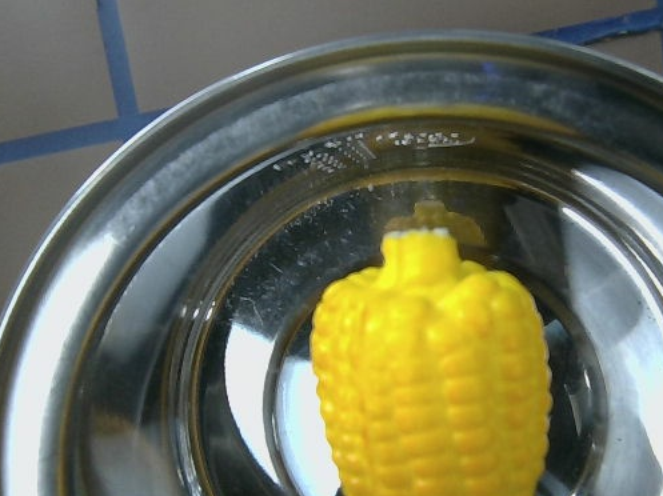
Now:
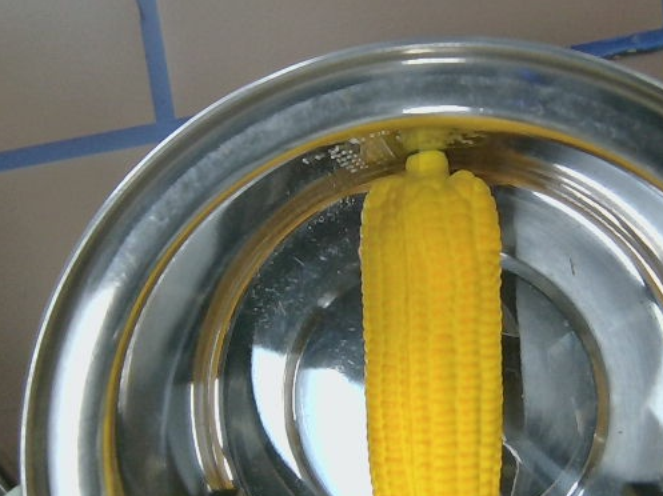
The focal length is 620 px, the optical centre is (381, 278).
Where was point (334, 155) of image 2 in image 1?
[308, 159]
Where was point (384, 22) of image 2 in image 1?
[360, 5]
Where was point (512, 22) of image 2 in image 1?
[496, 3]
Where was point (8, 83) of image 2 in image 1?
out of view
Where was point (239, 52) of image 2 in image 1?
[205, 41]
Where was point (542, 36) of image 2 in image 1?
[528, 18]
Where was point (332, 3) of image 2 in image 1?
out of view
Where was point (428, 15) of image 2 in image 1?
out of view
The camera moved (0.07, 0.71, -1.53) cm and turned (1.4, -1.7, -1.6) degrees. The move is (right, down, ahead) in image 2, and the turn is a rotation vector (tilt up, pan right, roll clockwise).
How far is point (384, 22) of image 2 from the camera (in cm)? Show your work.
Match in image 1: (360, 5)
Lens distortion: small
With the camera's turn undone = (360, 5) rotated by (-1.4, 1.7, 1.6) degrees = (386, 23)
Shift in x = 386 − 384 = 2 px, too small to triangulate
Depth by eye ≈ 28.4 cm
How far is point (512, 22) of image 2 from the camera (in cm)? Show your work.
Match in image 1: (496, 3)
Lens distortion: small
With the camera's turn undone = (496, 3) rotated by (-1.4, 1.7, 1.6) degrees = (521, 23)
Shift in x = 521 − 512 = 9 px, too small to triangulate
Depth by eye ≈ 27.8 cm
